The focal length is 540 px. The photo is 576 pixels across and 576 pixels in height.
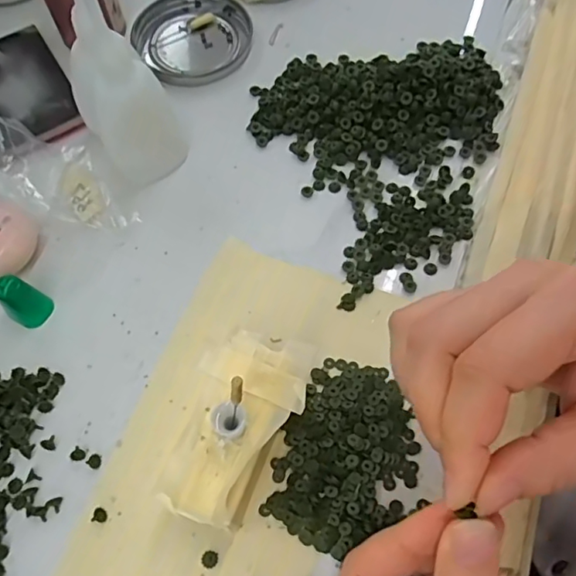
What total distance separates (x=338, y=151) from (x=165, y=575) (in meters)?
0.248

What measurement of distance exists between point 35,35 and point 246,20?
0.143 meters

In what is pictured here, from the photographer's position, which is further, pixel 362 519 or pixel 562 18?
pixel 562 18

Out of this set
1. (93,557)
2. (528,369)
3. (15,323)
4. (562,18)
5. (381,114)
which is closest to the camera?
(528,369)

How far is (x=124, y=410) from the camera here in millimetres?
265

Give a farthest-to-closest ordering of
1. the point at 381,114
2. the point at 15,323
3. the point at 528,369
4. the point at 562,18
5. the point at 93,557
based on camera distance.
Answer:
1. the point at 562,18
2. the point at 381,114
3. the point at 15,323
4. the point at 93,557
5. the point at 528,369

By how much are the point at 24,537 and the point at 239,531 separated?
10.0cm

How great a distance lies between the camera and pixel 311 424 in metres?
0.255

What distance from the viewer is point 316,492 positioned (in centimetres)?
24.1

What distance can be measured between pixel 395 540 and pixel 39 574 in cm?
16.5

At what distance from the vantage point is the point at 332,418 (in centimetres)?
25.7

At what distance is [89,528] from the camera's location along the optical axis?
238 mm

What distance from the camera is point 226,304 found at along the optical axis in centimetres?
29.0

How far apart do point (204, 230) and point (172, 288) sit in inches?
1.60

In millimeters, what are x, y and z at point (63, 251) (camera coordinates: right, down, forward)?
(-125, -20, 299)

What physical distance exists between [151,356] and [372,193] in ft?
0.514

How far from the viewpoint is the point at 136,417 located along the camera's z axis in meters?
0.263

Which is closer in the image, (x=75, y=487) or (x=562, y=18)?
(x=75, y=487)

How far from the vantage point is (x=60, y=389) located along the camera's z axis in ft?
0.884

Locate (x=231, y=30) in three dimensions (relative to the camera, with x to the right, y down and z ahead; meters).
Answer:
(-0.039, -0.175, 0.383)

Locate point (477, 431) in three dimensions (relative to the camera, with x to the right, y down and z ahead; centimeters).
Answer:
(5.7, 4.3, 15.8)

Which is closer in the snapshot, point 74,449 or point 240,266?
point 74,449

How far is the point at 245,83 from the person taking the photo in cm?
36.0
